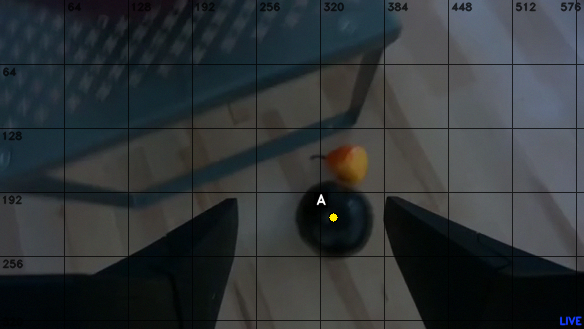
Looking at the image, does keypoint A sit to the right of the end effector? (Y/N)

Y.

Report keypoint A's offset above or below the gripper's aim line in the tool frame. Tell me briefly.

That's 5 centimeters down, gripper frame.

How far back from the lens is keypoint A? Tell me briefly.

21 centimeters.

